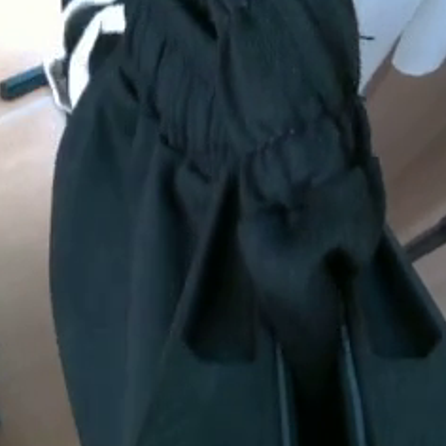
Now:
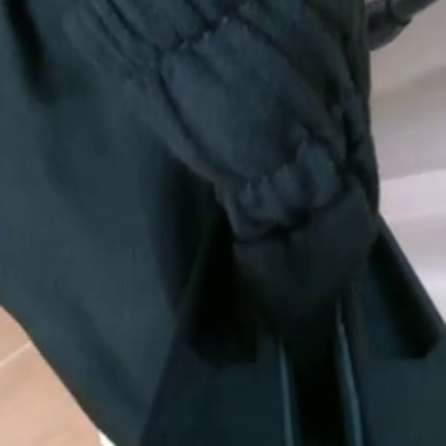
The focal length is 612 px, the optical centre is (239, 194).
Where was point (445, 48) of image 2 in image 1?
out of view
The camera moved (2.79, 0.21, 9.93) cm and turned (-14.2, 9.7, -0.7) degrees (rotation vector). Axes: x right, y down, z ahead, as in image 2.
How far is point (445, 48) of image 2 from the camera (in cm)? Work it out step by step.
In image 1: out of view, so can't triangulate
Depth by eye ≈ 73.9 cm
